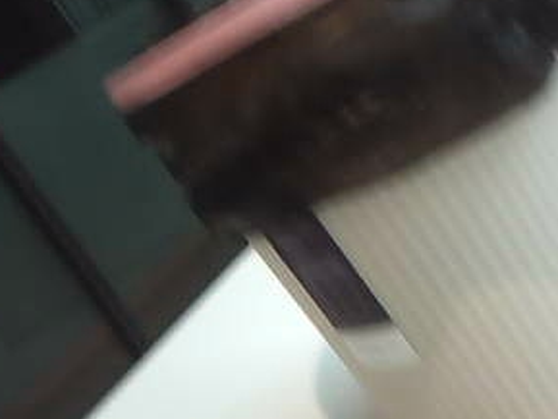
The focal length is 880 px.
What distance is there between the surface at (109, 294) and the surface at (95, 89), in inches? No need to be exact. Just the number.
31

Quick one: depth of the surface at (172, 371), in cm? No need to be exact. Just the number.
90

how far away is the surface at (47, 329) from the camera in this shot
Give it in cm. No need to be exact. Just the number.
312

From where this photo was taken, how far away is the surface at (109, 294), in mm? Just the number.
3237

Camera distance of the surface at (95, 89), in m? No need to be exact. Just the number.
3.42

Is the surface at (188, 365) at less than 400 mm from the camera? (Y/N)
N.

